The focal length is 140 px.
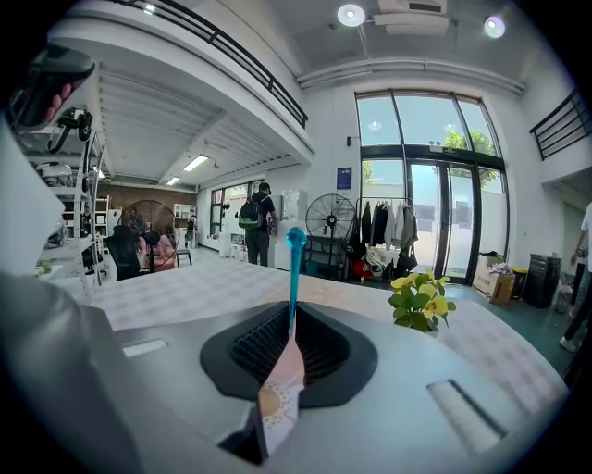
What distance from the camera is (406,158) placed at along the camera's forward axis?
215.8 centimetres

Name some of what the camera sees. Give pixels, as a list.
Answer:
- star stick (292,277)

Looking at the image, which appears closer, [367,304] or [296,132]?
[367,304]

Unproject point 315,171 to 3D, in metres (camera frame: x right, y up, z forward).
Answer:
(0.428, 1.378, 2.879)

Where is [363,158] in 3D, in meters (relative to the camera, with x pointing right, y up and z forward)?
(1.448, 1.619, 2.582)

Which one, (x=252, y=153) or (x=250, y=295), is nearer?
(x=250, y=295)

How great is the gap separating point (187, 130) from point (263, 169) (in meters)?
2.071

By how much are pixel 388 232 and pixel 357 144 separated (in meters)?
1.868

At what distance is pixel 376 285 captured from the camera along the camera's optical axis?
2144 mm

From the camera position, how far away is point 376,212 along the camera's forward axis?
212.5 cm

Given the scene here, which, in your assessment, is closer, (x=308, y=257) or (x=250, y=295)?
(x=250, y=295)

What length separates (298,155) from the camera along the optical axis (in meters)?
2.594

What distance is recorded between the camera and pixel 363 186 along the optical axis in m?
2.648

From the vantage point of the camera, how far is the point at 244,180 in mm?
4165

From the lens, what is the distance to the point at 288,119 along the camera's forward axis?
1865mm

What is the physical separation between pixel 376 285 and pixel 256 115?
10.529 feet

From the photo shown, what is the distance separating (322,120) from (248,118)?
2.057 meters

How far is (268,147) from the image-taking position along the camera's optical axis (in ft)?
8.948
